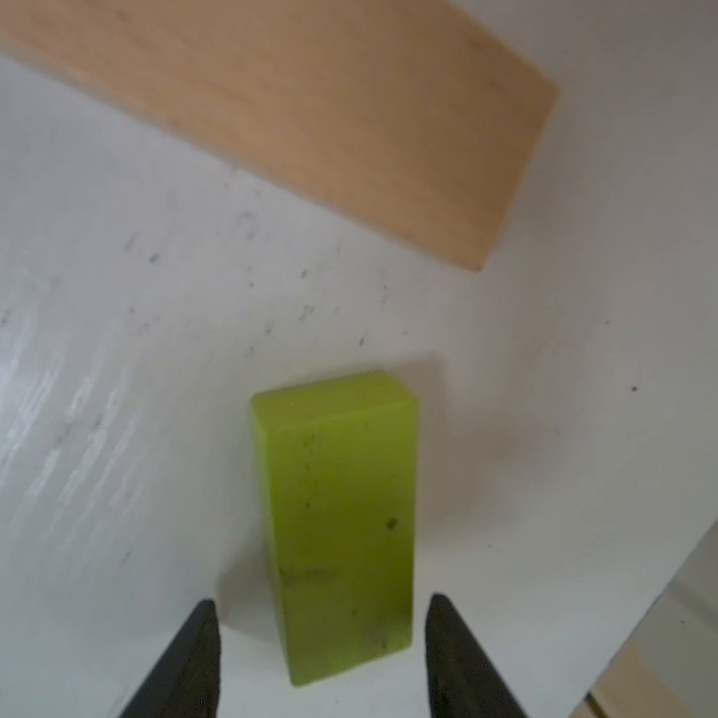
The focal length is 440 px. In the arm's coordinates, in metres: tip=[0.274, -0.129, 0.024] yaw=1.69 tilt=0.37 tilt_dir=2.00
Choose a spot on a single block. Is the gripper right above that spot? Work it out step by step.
Single block: pixel (337, 522)
Going straight down, the gripper lands at: (311, 629)
Offset right in the image ≈ 0.003 m
Offset up in the image ≈ 0.028 m
Image right, in the arm's axes = (cos(yaw), sin(yaw)) = (cos(1.69), sin(1.69)) = (-0.119, 0.993)
Image up, in the arm's axes = (-sin(yaw), cos(yaw)) = (-0.993, -0.119)
Move = offset right × image right + offset up × image up = 0.003 × (-0.119, 0.993) + 0.028 × (-0.993, -0.119) = (-0.028, 0.000) m
Target = tip + move = (0.274, -0.129) + (-0.028, 0.000) = (0.246, -0.129) m
Length of the move = √((-0.028)² + 0.000²) = 0.028 m
Lined up (within 0.02 m)? 0.028 ≥ 0.02, so no
